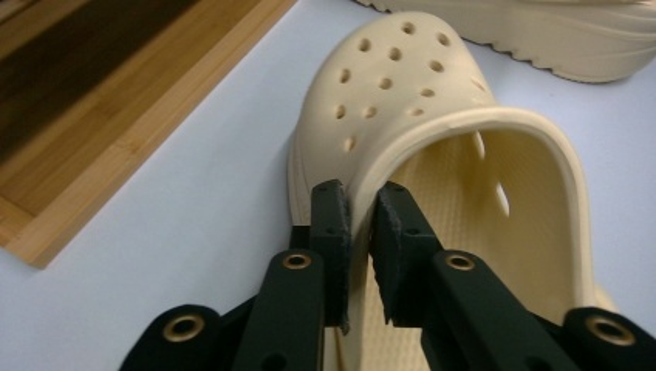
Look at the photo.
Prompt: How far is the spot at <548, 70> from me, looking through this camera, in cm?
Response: That's 24.4cm.

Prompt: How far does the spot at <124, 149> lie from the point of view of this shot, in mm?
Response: 207mm, roughly.

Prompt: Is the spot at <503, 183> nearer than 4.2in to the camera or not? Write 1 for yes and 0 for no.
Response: 0

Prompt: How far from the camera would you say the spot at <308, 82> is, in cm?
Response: The camera is 24.4cm from the spot at <308, 82>.

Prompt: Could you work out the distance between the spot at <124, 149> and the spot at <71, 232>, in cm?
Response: Around 5.6cm, point to point.

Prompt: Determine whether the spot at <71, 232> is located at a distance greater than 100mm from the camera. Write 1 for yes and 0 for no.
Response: 1

